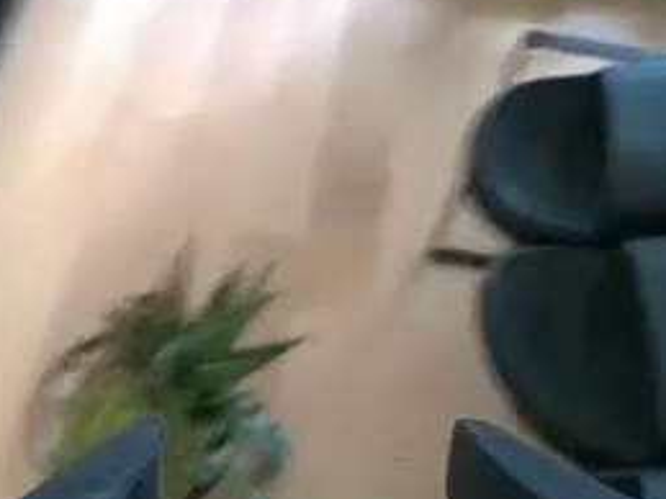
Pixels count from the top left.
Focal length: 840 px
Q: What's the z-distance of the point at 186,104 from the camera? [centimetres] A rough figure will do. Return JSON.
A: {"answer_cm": 59}
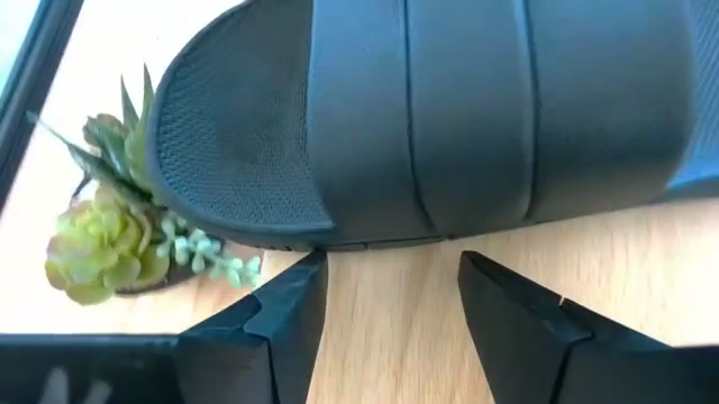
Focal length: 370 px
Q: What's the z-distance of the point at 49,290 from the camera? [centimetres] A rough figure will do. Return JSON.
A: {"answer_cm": 29}
